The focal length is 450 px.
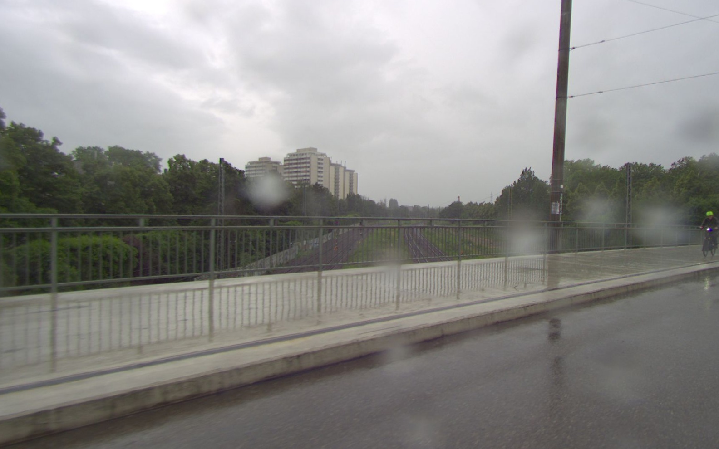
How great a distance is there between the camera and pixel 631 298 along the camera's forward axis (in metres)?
8.45

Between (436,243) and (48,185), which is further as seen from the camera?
(48,185)

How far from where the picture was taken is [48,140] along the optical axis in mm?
45370

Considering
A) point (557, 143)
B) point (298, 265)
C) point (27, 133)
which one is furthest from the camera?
point (27, 133)

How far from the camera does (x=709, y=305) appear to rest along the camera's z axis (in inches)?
302

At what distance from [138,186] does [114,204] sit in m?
12.1

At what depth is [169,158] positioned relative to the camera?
73.4 meters

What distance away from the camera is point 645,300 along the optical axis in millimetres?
8207

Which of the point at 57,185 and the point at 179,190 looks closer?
the point at 57,185

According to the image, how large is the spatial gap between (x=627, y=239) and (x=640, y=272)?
10.9 meters

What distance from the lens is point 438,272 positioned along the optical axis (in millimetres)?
10048

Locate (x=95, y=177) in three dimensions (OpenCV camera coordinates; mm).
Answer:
(-31154, -5409, 54933)

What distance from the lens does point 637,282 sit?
31.6ft

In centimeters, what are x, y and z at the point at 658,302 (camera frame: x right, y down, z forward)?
(550, 137, 802)

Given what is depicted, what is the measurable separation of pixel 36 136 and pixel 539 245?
47.3 metres

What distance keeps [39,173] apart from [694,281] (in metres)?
51.1

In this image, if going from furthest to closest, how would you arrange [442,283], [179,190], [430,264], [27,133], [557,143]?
[179,190], [27,133], [557,143], [430,264], [442,283]

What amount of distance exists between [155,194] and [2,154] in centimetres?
2821

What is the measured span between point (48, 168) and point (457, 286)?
48209 mm

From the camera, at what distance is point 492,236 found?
1397 cm

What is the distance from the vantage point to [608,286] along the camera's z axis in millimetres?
8762

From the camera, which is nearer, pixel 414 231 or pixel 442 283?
pixel 442 283

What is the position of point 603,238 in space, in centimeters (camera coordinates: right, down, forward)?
(1048, 59, 1880)
